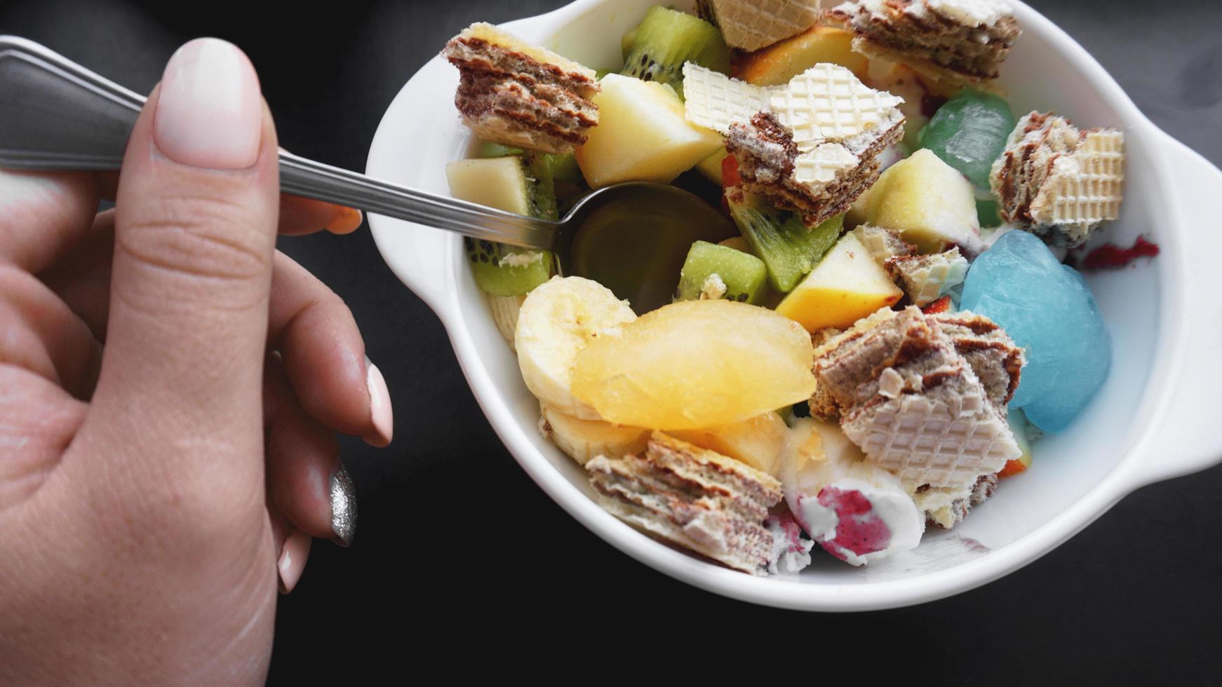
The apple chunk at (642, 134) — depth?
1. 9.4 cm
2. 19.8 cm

2

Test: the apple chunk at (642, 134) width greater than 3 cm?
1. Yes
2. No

2

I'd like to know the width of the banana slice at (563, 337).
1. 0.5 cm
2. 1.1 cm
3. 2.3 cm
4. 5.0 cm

3

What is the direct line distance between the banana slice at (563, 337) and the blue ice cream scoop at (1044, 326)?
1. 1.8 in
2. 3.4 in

2

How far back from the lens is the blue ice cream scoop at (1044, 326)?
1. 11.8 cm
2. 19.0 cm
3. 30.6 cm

2

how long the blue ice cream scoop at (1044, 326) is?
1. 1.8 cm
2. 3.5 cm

2

